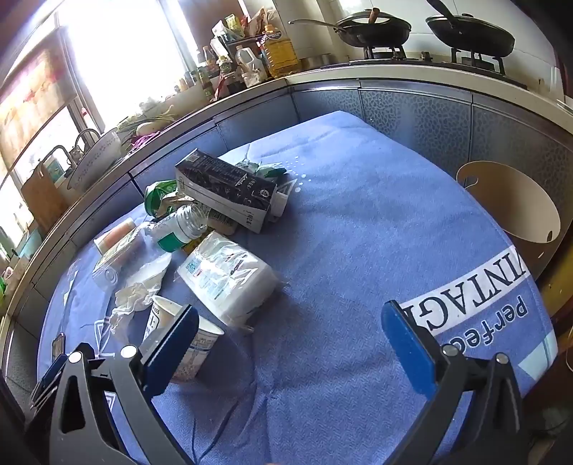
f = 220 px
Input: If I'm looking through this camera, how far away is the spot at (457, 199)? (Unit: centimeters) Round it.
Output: The spot at (457, 199) sits about 18 cm away.
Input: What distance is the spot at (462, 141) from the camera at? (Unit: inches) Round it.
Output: Its depth is about 16 in.
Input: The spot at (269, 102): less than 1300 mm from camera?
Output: yep
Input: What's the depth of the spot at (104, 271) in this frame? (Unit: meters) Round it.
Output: Roughly 0.24 m from the viewpoint.
